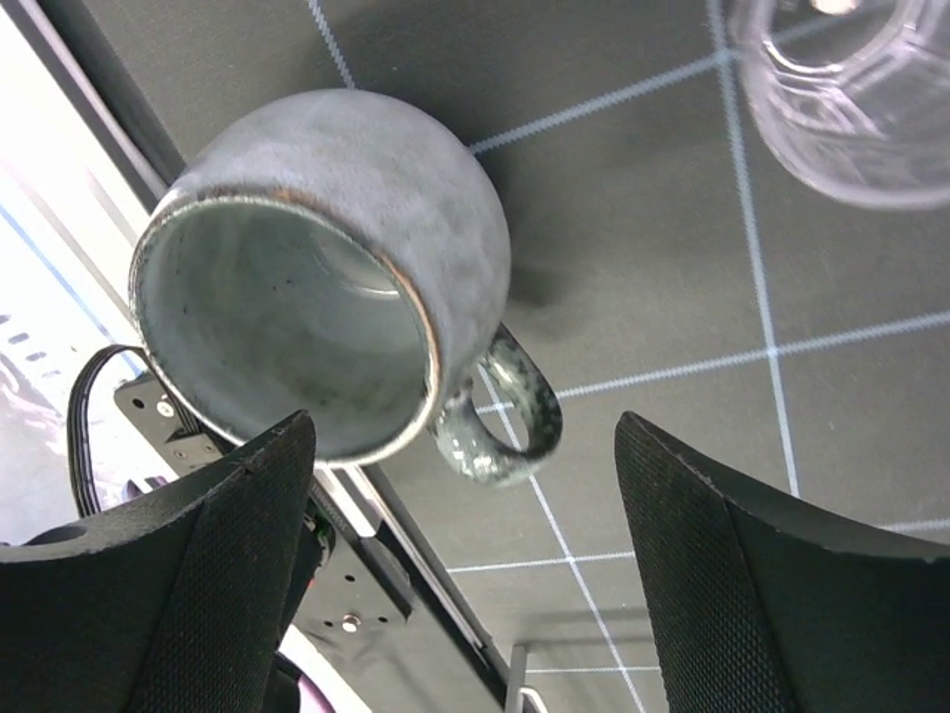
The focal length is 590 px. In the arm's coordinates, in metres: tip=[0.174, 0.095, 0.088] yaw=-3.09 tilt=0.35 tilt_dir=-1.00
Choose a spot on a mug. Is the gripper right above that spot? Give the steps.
Mug: at (321, 266)
Going straight down, the gripper lands at: (471, 403)
Gap right in the picture ~ -0.071 m
Gap up in the picture ~ 0.005 m
Picture right, in the arm's axes = (cos(yaw), sin(yaw)) = (cos(-3.09), sin(-3.09)) = (-0.999, -0.052)
Picture up, in the arm's axes = (-sin(yaw), cos(yaw)) = (0.052, -0.999)
Move = gap right * picture right + gap up * picture up = -0.071 * (-0.999, -0.052) + 0.005 * (0.052, -0.999) = (0.071, -0.001) m
New position = tip + move = (0.174, 0.095) + (0.071, -0.001) = (0.245, 0.094) m
Distance to move = sqrt(0.071**2 + (-0.001)**2) = 0.071 m
Lined up (within 0.02 m)? 0.071 >= 0.02, so no
